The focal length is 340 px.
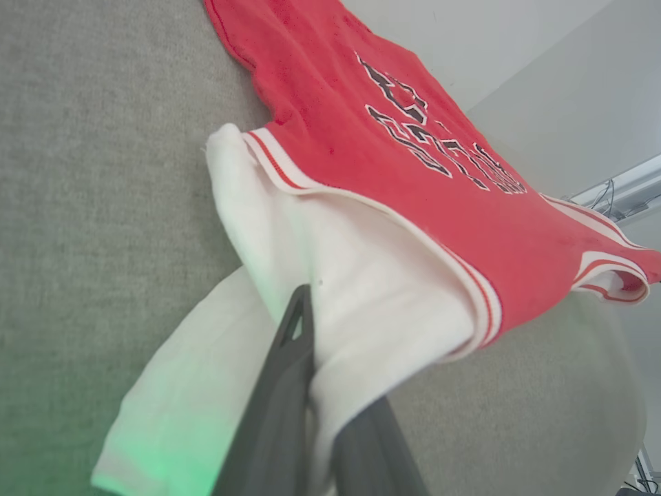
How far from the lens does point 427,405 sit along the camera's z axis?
18.5cm

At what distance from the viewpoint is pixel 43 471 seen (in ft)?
0.297

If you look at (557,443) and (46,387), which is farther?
(557,443)

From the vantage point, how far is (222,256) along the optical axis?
14.6cm

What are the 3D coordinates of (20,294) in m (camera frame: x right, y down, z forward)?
(-0.098, 0.015, 0.102)

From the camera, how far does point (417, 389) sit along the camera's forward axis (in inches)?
7.28

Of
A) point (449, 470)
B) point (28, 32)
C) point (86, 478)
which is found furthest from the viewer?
point (449, 470)

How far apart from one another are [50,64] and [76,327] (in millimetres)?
117

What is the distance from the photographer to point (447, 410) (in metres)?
0.193

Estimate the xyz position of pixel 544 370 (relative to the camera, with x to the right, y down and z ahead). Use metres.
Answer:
(0.168, 0.097, 0.268)

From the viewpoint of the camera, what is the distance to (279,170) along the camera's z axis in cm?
15.2

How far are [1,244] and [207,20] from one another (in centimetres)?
18.2

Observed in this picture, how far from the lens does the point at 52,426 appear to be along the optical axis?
95 mm

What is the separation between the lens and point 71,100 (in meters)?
0.135

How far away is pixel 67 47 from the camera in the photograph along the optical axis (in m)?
0.145

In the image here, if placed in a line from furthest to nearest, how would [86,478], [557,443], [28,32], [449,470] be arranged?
1. [557,443]
2. [449,470]
3. [28,32]
4. [86,478]

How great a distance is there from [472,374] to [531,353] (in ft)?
0.269

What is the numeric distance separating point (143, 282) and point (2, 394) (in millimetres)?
50

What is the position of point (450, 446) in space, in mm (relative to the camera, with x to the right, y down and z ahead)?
(65, 107, 185)

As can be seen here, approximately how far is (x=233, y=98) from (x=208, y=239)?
0.093 m

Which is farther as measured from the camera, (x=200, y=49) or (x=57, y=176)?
(x=200, y=49)

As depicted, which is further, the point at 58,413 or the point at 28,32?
the point at 28,32

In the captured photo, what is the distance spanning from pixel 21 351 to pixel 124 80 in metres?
0.125
